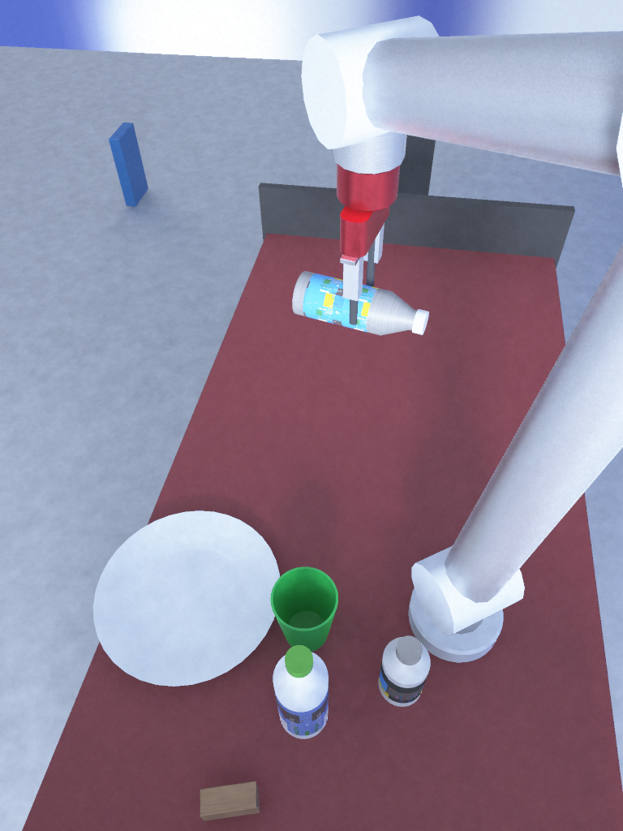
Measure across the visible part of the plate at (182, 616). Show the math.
Real size ≈ 26.0 cm
Edges: (174, 686), (196, 511)
Apparent size = √((196 - 174)² + (686 - 511)²) = 176 px
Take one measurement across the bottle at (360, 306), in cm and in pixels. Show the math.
Real size ≈ 17.2 cm
Edges: (294, 290), (426, 323)
Apparent size = √((426 - 294)² + (323 - 290)²) = 136 px
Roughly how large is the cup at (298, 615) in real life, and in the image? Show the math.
Real size ≈ 10.5 cm
Edges: (289, 643), (314, 568)
Apparent size = √((314 - 289)² + (643 - 568)²) = 79 px
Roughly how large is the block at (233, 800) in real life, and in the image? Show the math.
Real size ≈ 6.6 cm
Edges: (200, 805), (258, 797)
Apparent size = √((258 - 200)² + (805 - 797)²) = 59 px
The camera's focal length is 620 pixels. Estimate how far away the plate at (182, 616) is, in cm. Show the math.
Depth = focal length · real size / apparent size = 620 · 26.0 / 176 = 91.6 cm
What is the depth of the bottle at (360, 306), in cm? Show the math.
Depth = focal length · real size / apparent size = 620 · 17.2 / 136 = 78.4 cm
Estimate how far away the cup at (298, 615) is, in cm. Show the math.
Depth = focal length · real size / apparent size = 620 · 10.5 / 79 = 82.4 cm
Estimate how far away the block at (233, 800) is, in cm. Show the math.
Depth = focal length · real size / apparent size = 620 · 6.6 / 59 = 69.4 cm
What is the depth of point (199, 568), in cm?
92.4
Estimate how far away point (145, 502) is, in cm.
196.6
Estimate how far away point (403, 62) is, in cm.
48.5
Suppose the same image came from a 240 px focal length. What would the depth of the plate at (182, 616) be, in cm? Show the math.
Depth = focal length · real size / apparent size = 240 · 26.0 / 176 = 35.5 cm
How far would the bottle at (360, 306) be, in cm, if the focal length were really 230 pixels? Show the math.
Depth = focal length · real size / apparent size = 230 · 17.2 / 136 = 29.1 cm
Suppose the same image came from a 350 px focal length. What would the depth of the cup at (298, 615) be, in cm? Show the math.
Depth = focal length · real size / apparent size = 350 · 10.5 / 79 = 46.5 cm
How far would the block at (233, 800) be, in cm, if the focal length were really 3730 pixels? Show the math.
Depth = focal length · real size / apparent size = 3730 · 6.6 / 59 = 417.3 cm
